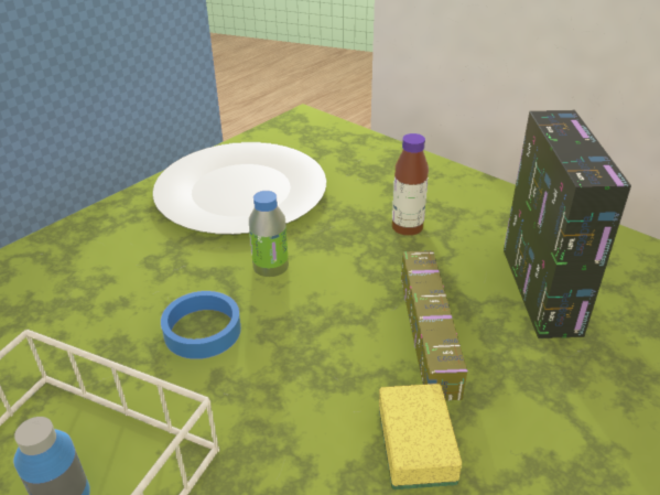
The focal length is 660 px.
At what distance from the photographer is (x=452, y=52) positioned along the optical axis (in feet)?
4.248

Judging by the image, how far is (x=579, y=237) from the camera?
687mm

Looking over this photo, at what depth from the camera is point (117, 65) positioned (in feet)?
4.178

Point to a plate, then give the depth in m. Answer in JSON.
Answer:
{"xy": [231, 184], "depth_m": 1.053}

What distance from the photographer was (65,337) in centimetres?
78.8

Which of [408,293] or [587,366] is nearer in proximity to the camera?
[587,366]

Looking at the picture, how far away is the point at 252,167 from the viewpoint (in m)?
1.097

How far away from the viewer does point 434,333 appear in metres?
0.720

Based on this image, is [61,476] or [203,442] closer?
[61,476]

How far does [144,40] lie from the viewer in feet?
4.257

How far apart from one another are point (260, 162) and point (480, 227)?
384mm

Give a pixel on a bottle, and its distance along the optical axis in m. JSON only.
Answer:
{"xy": [50, 467], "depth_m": 0.563}

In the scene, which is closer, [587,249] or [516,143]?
[587,249]

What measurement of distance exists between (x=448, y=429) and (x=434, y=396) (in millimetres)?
42

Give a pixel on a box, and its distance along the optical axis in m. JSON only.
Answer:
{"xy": [432, 324], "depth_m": 0.731}

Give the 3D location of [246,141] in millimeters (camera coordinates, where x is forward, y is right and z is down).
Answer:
(1177, -149, -189)

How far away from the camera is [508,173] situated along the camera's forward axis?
4.390 feet

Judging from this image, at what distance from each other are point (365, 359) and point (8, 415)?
38.4 centimetres

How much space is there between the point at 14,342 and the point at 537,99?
96.6 cm

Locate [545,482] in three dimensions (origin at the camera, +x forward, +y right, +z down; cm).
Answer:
(62.4, 20.6, 22.4)
